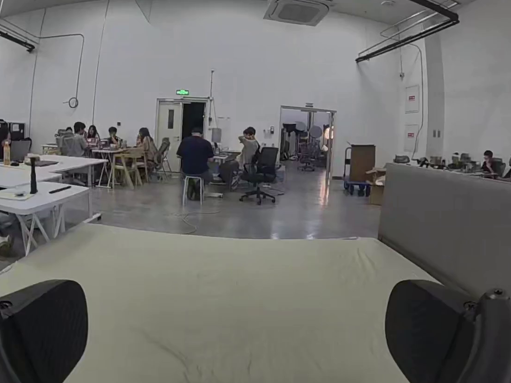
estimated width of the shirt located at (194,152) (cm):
56.1
